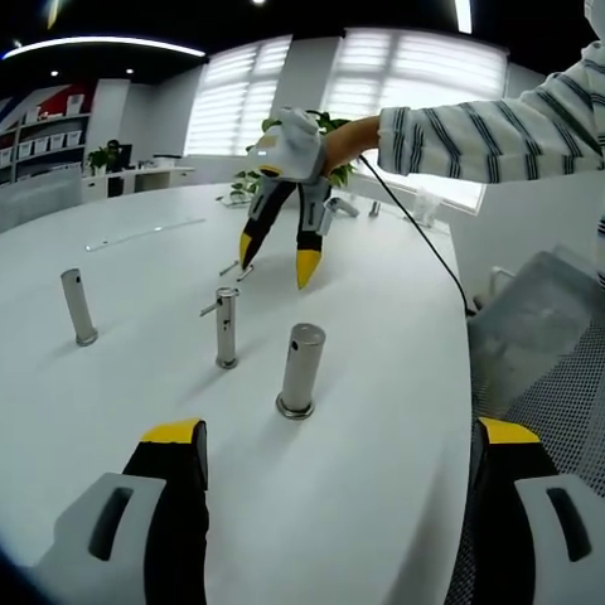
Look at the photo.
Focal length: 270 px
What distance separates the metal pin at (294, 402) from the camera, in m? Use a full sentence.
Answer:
In camera coordinates, the metal pin at (294, 402) has a depth of 0.164 meters.
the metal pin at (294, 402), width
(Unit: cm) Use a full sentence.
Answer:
A grasp on the metal pin at (294, 402) requires a jaw opening of about 1.8 centimeters.
